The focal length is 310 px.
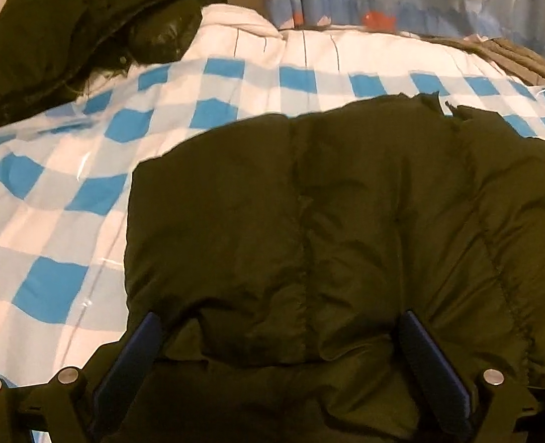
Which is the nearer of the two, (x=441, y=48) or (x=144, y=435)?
(x=144, y=435)

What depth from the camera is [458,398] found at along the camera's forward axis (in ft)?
0.201

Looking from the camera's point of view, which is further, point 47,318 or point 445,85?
point 445,85

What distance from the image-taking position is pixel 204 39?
1.428ft

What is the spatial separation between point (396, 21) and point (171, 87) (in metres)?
0.653

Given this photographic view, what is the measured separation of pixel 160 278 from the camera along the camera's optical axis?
0.412 ft

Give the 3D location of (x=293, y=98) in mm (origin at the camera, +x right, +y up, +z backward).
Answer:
(27, 158, -372)

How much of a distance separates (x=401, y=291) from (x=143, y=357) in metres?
0.106

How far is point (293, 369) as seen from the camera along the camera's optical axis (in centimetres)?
10.6

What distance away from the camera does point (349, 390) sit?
9.4 centimetres

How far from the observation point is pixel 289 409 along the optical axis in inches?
3.69

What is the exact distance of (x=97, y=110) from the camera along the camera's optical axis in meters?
0.360

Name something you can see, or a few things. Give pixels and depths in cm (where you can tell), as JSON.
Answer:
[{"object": "bed", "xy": [32, 221], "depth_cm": 20.9}, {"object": "jacket", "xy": [355, 212]}]

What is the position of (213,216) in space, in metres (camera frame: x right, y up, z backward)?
(-0.027, 0.003, -0.140)

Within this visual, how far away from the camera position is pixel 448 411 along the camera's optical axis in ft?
0.211

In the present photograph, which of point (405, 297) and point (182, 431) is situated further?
point (405, 297)

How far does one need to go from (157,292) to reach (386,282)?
97mm

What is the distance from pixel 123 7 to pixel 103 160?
1.129 ft
